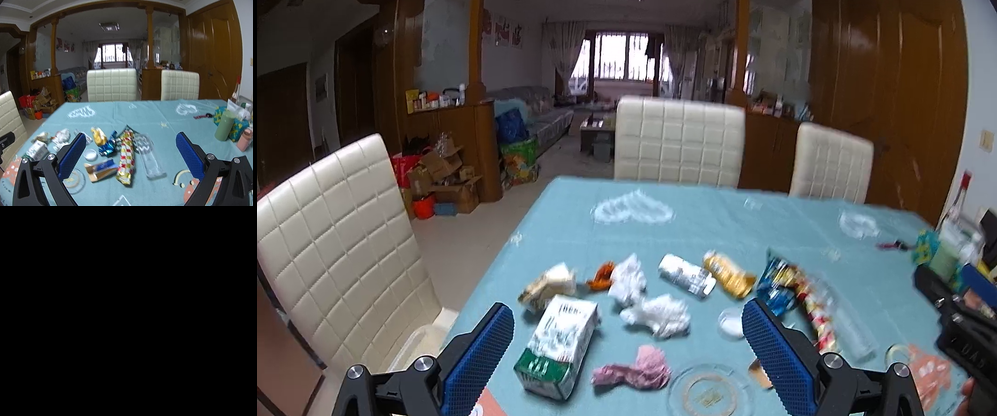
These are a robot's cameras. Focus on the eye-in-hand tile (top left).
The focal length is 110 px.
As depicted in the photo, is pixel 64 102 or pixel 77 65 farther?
pixel 77 65

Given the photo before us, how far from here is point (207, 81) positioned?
1.393 m

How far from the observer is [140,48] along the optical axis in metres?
4.779

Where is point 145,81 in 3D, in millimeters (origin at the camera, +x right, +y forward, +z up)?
(360, 2064, 411)

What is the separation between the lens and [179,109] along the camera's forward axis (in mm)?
591

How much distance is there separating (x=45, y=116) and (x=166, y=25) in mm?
3774

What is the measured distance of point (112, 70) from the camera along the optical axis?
0.833 m

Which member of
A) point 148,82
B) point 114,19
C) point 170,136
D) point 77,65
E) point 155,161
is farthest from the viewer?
point 77,65

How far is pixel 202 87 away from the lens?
153.2 cm

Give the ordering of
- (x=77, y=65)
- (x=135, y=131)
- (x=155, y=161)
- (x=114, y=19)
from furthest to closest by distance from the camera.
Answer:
1. (x=77, y=65)
2. (x=114, y=19)
3. (x=135, y=131)
4. (x=155, y=161)

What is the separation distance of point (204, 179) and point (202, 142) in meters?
0.375

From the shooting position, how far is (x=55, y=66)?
6.465 feet

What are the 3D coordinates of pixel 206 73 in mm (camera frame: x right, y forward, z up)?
(1300, 1399, 497)

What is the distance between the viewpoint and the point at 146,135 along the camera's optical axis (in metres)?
0.398

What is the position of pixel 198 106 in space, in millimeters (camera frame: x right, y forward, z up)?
(486, 619, -21)

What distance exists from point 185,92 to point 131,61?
14.900 ft

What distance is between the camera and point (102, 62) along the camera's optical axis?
4.892m

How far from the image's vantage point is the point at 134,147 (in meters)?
0.341

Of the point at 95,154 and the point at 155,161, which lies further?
the point at 95,154

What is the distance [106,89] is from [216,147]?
31.65 inches

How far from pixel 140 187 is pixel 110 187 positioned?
7.2 centimetres

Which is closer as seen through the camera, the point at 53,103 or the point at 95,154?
the point at 95,154

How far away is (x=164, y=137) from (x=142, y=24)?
14.108 ft
